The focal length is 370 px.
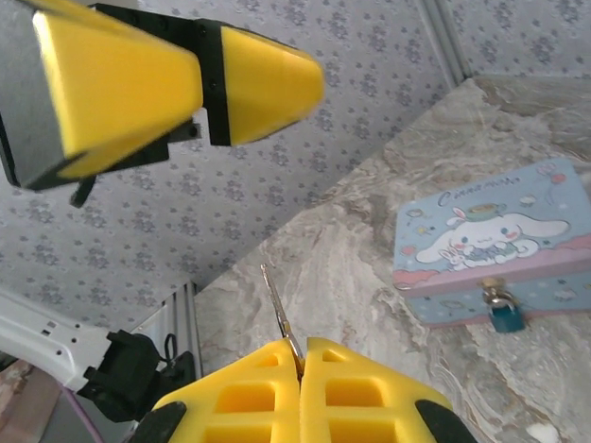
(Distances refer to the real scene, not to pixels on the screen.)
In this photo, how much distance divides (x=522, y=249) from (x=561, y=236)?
0.097 ft

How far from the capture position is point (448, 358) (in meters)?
0.356

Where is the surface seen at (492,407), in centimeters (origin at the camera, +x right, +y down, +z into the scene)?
(16.4, 15.5, 30.5)

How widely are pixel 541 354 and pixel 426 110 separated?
1.945 feet

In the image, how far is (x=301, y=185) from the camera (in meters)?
0.764

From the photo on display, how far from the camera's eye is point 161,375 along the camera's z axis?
508 mm

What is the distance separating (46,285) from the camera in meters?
0.676

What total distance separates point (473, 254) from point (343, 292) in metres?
0.204

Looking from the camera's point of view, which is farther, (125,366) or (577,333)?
(125,366)

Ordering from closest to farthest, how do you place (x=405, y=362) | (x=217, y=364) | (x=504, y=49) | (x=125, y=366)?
(x=405, y=362)
(x=125, y=366)
(x=217, y=364)
(x=504, y=49)

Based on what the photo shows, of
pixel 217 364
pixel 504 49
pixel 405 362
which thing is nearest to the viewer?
pixel 405 362

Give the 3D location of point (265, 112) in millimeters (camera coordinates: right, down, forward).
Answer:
(-12, -45, 151)

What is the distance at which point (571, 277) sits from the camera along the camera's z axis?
29.2cm

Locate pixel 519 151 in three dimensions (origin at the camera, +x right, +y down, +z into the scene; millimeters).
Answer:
(305, -95, 497)

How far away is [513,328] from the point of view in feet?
1.090

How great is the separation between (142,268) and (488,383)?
2.022ft

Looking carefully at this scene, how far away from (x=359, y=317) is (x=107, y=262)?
497 millimetres

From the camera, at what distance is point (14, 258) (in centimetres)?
64.0

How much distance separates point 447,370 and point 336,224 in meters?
0.317

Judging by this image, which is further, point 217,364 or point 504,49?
point 504,49

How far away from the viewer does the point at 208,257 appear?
0.755 meters

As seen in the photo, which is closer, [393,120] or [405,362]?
[405,362]

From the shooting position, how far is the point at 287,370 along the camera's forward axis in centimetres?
7.5
